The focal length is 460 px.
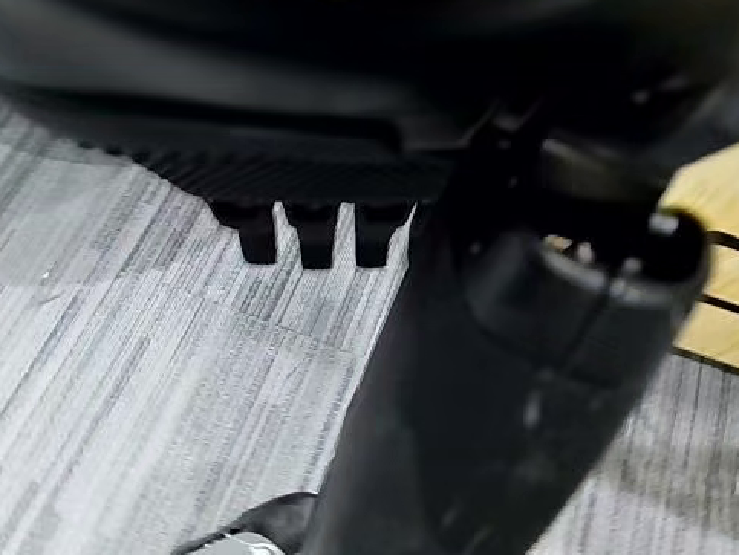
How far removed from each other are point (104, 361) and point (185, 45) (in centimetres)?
69.1

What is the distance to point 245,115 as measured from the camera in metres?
0.055

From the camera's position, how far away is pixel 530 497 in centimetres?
6.1

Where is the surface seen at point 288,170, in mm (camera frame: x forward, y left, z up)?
(72, 12, 16)

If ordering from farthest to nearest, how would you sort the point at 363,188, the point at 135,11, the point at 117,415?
the point at 117,415
the point at 363,188
the point at 135,11

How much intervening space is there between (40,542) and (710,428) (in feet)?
2.944

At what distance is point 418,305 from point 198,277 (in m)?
0.689

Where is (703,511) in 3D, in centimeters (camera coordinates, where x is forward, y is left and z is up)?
(59.8, -44.0, -30.9)

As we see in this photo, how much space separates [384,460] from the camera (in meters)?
0.068

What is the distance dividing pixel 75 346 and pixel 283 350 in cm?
29.5

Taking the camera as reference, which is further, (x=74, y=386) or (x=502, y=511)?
(x=74, y=386)

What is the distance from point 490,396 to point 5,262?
85.2 centimetres

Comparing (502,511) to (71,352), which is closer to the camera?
(502,511)

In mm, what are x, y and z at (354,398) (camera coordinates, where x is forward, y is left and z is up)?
(80, 3, -22)

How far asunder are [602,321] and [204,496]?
616mm

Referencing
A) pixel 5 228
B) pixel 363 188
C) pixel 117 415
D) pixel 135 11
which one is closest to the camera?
pixel 135 11

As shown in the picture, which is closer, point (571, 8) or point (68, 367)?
point (571, 8)

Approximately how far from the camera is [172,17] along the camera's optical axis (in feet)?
0.155

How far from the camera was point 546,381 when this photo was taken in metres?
0.054

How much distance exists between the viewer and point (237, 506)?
1.796 ft

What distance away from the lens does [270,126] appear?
5.7cm

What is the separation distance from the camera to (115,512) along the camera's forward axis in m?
0.536

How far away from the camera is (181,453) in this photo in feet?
1.884
